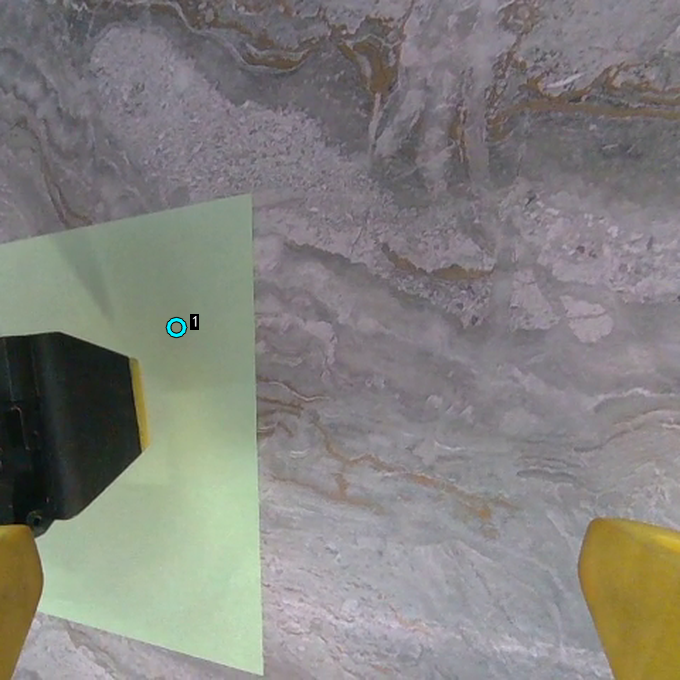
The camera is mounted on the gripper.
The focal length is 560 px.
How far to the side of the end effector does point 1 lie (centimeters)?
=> 5.8 centimetres left
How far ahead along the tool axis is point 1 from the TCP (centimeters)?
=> 15.7 centimetres
